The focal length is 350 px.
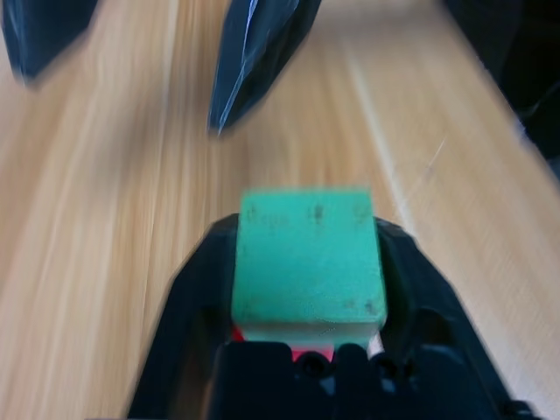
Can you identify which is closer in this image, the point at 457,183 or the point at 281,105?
the point at 457,183

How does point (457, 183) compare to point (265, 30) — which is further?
point (457, 183)

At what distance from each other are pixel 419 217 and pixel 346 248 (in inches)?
4.39

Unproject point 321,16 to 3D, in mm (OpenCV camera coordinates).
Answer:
(38, -175, 310)

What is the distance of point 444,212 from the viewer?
19.3 centimetres

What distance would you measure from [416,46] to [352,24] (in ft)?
0.199

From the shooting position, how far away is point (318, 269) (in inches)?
3.77

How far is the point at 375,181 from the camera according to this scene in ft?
0.684

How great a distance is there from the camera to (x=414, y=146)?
219 mm

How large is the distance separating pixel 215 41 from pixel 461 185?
9.28 inches

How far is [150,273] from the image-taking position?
0.620 ft

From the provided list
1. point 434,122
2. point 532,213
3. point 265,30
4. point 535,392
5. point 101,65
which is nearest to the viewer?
point 265,30

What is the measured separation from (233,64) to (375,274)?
0.229 ft

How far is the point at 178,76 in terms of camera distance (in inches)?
11.11

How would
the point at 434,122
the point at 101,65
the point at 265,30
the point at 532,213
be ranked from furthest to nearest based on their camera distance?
the point at 101,65, the point at 434,122, the point at 532,213, the point at 265,30

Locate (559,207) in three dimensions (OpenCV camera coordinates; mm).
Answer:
(152, -2, 187)

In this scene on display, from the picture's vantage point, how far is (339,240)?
0.100 metres

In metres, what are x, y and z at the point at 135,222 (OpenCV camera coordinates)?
(-0.086, 0.007, 0.208)

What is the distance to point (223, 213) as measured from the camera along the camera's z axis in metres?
0.207

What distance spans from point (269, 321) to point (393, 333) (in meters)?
0.032

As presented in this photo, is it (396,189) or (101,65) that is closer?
(396,189)

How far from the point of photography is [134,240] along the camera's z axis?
201 mm

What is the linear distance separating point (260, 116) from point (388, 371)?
21.2 centimetres
